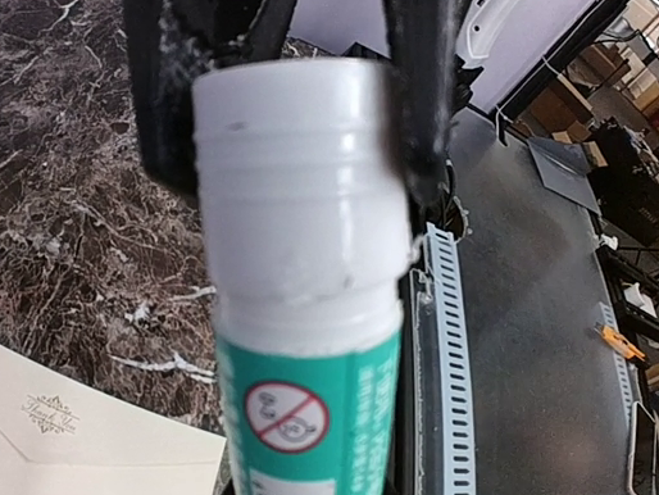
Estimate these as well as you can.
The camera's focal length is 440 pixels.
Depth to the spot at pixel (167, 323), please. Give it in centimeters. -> 28.4 centimeters
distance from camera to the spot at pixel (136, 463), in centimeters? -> 22.4 centimeters
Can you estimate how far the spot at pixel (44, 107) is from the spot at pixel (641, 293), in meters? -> 0.962 meters
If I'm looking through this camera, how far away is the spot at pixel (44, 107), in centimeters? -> 31.9 centimeters
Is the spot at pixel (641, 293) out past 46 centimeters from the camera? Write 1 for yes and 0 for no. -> 1
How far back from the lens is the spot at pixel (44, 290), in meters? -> 0.249 meters
